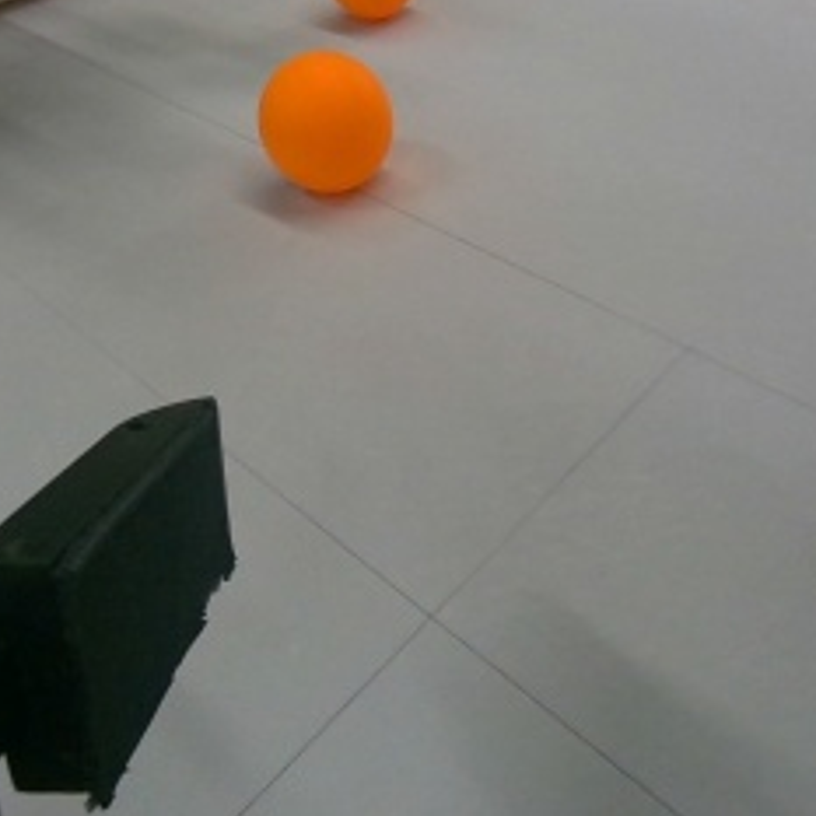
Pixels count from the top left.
Prompt: I'm wondering whether the orange ball at pixel 323,103 is less wide than 7.5cm. (yes/no)
Response: Yes

Prompt: What's the distance to the orange ball at pixel 323,103 from the camera position? Report lengths in centimeters. A rough figure will do.
Response: About 21cm

